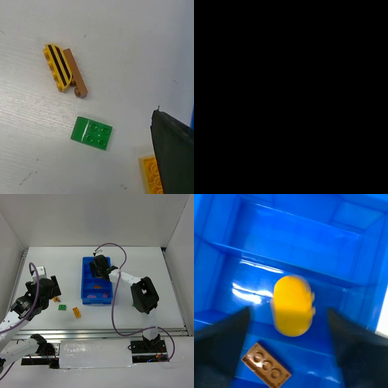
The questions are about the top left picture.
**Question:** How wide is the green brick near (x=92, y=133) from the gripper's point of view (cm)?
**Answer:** 3.2

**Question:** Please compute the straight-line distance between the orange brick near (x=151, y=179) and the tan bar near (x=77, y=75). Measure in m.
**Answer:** 0.161

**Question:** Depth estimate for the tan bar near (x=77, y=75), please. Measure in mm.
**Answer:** 367

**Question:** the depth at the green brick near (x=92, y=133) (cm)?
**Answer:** 36.7

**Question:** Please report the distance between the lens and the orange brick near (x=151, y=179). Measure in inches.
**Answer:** 14.2

